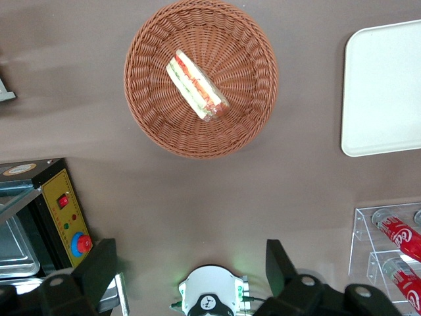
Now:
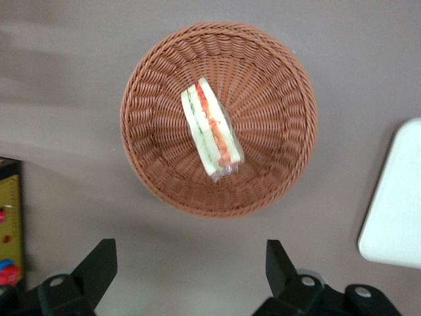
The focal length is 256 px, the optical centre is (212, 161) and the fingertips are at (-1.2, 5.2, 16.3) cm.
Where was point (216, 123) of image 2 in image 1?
[197, 80]
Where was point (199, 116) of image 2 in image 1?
[184, 79]
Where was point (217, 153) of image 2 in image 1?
[203, 102]
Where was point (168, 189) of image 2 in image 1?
[178, 144]
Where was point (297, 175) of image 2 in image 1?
[272, 103]
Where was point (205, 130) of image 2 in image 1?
[191, 88]
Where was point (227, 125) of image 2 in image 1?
[205, 80]
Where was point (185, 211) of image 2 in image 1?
[196, 157]
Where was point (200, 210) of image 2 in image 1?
[208, 152]
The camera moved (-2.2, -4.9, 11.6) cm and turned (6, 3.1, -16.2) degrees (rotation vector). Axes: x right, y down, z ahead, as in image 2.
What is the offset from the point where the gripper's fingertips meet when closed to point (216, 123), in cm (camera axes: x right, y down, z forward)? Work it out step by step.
Match in image 1: (197, 80)
Lens distortion: small
Corrected for the turn = (197, 80) rotated by (-6, -3.1, 16.2) degrees = (203, 105)
Disparity in y = 105 - 123 = -18 px
Pixels from centre = 105 - 161 = -56 px
Depth = (focal length * move down - pixels from centre * move ahead) / disparity = (256 * (-4.9) - (-56) * 11.6) / (-18) = (-1254.4 - (-649.6)) / (-18) = -604.8 / (-18) = 33.6 cm
Right of the camera = (x - centre x) * depth / focal length = (216 - 212) * 33.6 / 256 = 0.5 cm
Down from the camera = (y - centre y) * depth / focal length = (123 - 161) * 33.6 / 256 = -5.0 cm
Offset = (right, down, depth) - fingertips = (0.5, -5.0, 33.6) - (-1.2, 5.2, 16.3) = (1.7, -10.2, 17.3) cm
Between the fingers? no
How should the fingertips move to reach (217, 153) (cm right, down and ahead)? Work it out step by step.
Match in image 1: (203, 102)
Lens distortion: small
Corrected for the turn = (203, 102) rotated by (-6, -3.1, 16.2) degrees = (202, 127)
Disparity in y = 127 - 153 = -26 px
Pixels from centre = 127 - 161 = -34 px
Depth = (focal length * move down - pixels from centre * move ahead) / disparity = (256 * (-4.9) - (-34) * 11.6) / (-26) = (-1254.4 - (-394.4)) / (-26) = -860 / (-26) = 33.1 cm
Right of the camera = (x - centre x) * depth / focal length = (217 - 212) * 33.1 / 256 = 0.6 cm
Down from the camera = (y - centre y) * depth / focal length = (153 - 161) * 33.1 / 256 = -1.0 cm
Offset = (right, down, depth) - fingertips = (0.6, -1.0, 33.1) - (-1.2, 5.2, 16.3) = (1.8, -6.2, 16.8) cm
Between the fingers? no
